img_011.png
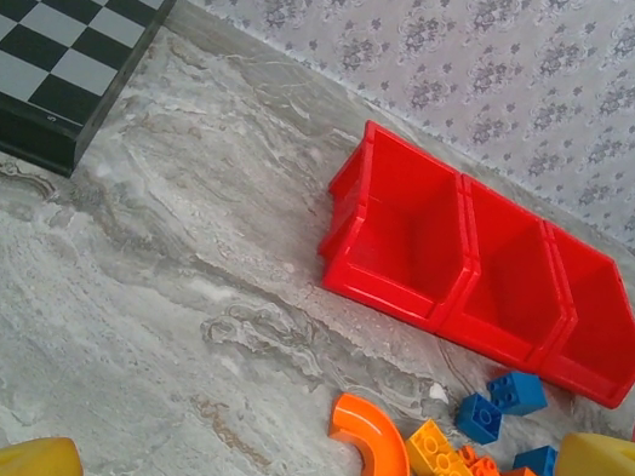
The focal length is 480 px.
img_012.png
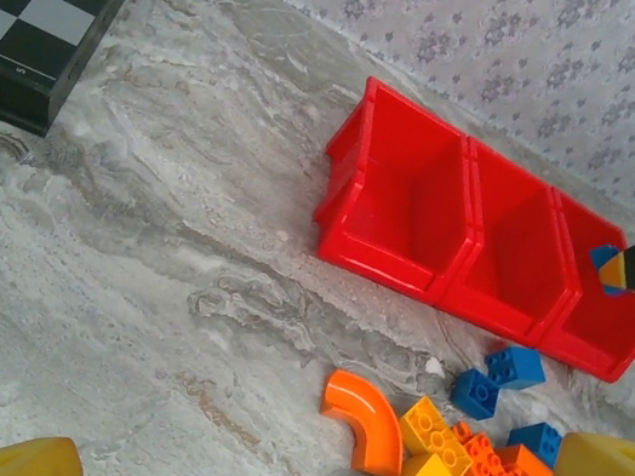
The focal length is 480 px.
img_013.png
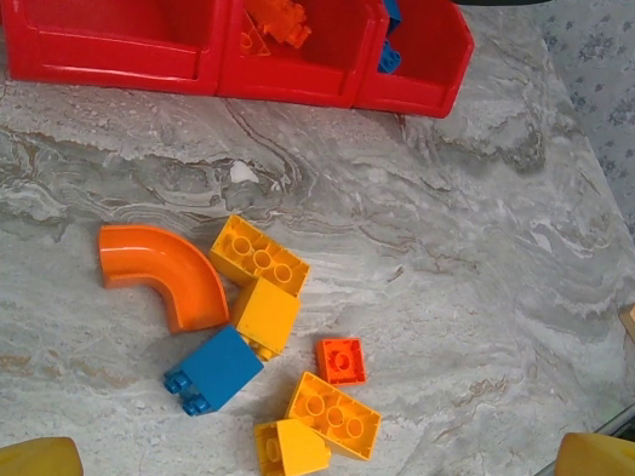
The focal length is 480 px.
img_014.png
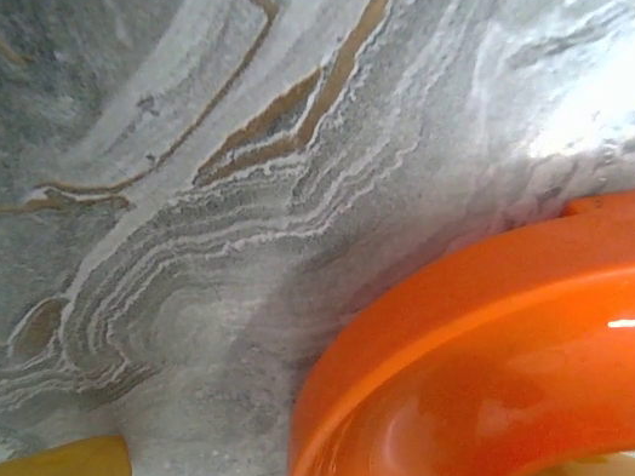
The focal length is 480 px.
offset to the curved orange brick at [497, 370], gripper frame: Right: 2.7 cm, up: 3.0 cm, back: 1.0 cm
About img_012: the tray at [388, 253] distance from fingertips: 31.5 cm
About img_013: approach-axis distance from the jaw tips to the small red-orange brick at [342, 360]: 20.5 cm
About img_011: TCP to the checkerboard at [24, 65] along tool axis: 32.4 cm
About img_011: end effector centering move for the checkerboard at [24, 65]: Left: 22.2 cm, up: 6.8 cm
